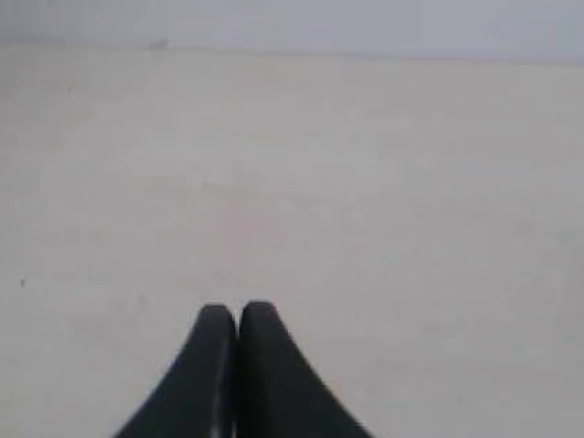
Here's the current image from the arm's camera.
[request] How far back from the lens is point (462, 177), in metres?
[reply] Approx. 0.500m
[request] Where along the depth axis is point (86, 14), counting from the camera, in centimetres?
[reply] Approx. 67.0cm
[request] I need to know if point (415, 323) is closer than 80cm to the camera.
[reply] Yes
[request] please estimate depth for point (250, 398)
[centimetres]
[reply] Approx. 9.2cm
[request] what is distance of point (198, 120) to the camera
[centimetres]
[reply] Approx. 57.1cm
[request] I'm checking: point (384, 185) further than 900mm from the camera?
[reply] No
